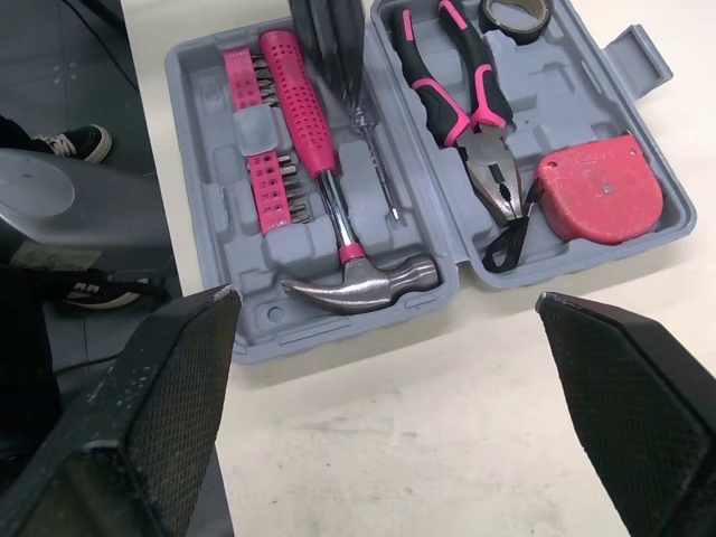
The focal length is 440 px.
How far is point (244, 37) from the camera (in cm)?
26.5
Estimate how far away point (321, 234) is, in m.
0.221
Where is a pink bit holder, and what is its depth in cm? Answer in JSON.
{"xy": [269, 192], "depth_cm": 23.0}
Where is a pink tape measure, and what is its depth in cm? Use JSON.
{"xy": [597, 190], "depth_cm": 22.2}
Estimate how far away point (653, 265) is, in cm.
22.9
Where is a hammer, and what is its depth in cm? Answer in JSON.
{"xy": [335, 213], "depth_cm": 22.7}
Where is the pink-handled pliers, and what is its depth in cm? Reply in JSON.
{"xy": [455, 99], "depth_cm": 25.4}
